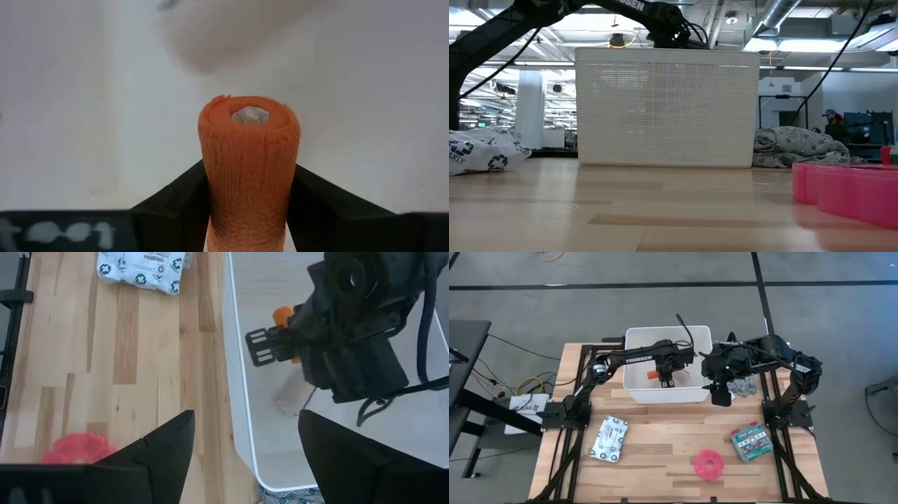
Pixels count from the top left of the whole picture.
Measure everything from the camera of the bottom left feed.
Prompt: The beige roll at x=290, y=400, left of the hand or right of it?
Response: Right!

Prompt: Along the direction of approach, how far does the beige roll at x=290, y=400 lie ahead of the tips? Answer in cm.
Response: 31.8 centimeters more.

